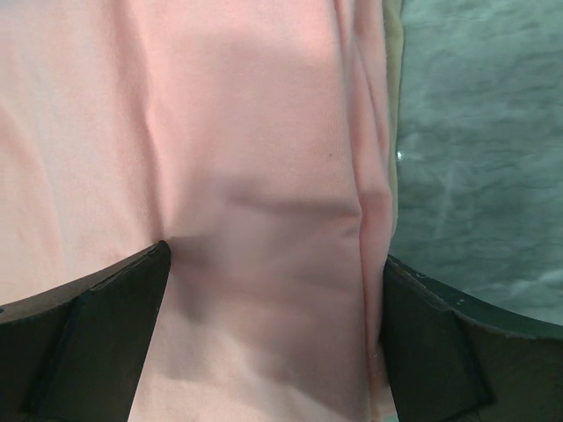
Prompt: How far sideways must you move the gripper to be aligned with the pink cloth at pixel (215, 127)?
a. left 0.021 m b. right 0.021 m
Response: a

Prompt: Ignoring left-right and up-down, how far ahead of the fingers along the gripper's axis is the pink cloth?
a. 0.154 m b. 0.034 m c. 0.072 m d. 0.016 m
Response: b

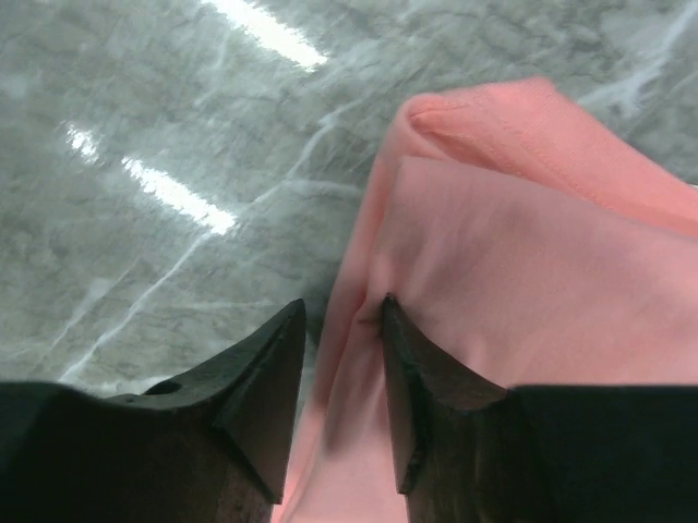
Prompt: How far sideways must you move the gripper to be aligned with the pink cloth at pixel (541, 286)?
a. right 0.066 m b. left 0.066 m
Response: a

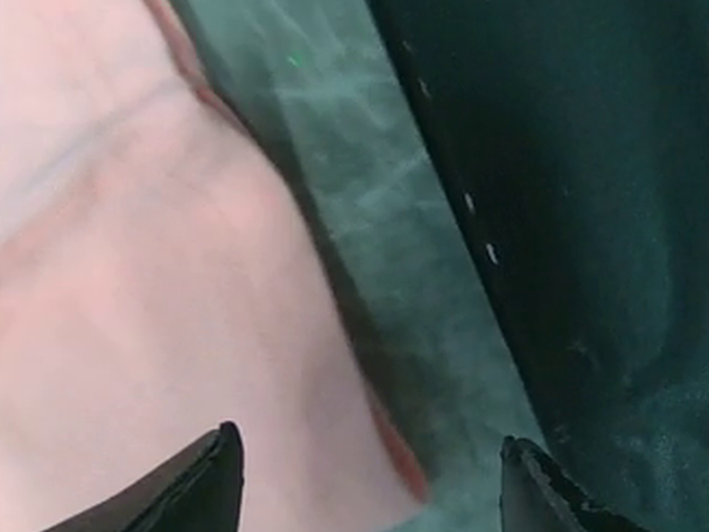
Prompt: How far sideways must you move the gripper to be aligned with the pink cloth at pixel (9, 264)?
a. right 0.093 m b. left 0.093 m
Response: b

